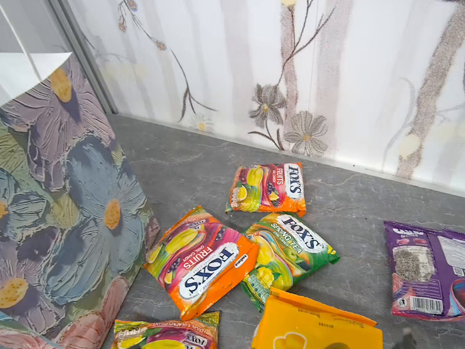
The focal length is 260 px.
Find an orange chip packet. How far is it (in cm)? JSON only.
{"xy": [200, 261], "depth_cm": 36.9}
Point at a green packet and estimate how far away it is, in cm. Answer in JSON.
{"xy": [293, 250], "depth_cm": 39.0}
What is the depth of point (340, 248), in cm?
42.7
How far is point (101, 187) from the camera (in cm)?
30.6
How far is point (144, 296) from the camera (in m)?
0.386
